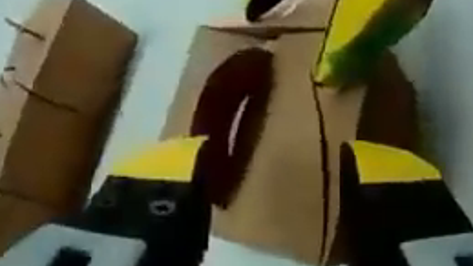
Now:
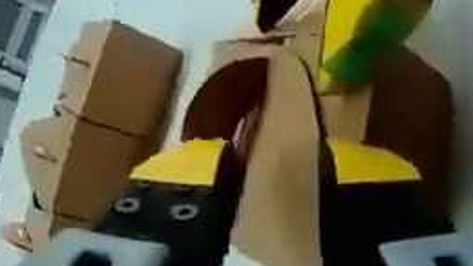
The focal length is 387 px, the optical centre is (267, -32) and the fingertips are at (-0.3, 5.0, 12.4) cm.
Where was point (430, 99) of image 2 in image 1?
[401, 102]
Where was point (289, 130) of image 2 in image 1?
[279, 122]
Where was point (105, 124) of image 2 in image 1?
[53, 101]
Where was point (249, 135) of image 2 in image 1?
[238, 127]
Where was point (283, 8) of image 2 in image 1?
[273, 1]
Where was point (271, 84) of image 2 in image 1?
[271, 77]
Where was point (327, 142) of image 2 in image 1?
[344, 141]
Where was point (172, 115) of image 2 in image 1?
[122, 99]
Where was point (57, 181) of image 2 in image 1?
[3, 157]
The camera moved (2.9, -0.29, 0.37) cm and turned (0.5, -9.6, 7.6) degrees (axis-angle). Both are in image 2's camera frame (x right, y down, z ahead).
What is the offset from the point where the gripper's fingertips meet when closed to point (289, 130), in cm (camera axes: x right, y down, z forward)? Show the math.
Same point in image 1: (279, 122)
Lens distortion: large, but it has little effect on this depth
Corrected for the turn = (279, 122) rotated by (-0.5, 9.6, -7.6) degrees = (366, 122)
Shift in x = 366 - 289 = 77 px
Pixels from centre = 366 - 267 = 99 px
Depth = (focal length * move right - pixels from centre * move ahead) / shift = (387 * 2.9 - 99 * 0.37) / 77 = (1122.3 - 36.63) / 77 = 1085.67 / 77 = 14.1 cm
Right of the camera ≈ 0.9 cm
Down from the camera ≈ 6.3 cm
From the fingertips = (right, down, depth) - fingertips = (0.9, 6.3, 14.1) - (-0.3, 5.0, 12.4) = (1.2, 1.3, 1.7) cm
Between the fingers? no
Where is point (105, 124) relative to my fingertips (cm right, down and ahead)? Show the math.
Same point in image 1: (53, 101)
Lens distortion: too large to triangulate
Depth by eye ≈ 31.0 cm
Right of the camera ≈ -14.8 cm
Down from the camera ≈ 14.3 cm
From the fingertips = (right, down, depth) - fingertips = (-14.8, 14.3, 31.0) - (-0.3, 5.0, 12.4) = (-14.5, 9.3, 18.6) cm
Between the fingers? no
